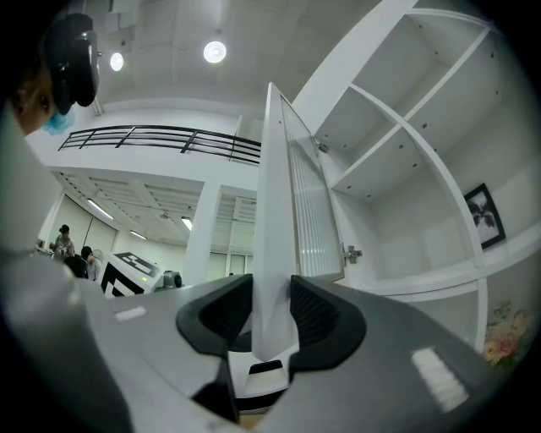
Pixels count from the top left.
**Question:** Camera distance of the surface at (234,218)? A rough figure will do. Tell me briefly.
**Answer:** Depth: 2.6 m.

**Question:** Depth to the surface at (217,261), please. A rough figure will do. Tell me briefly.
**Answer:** Close to 5.1 m.

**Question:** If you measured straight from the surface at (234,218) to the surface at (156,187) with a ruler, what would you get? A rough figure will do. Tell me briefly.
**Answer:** About 1.6 m, straight-line.

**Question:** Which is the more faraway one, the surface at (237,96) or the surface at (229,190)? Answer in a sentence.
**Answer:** My answer is the surface at (237,96).

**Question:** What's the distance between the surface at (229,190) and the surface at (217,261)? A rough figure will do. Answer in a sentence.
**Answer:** I get 4.6 m.

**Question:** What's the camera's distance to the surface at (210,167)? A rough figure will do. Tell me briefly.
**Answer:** Maybe 1.6 m.

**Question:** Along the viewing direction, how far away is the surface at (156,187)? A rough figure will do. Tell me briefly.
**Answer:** Estimated at 1.8 m.

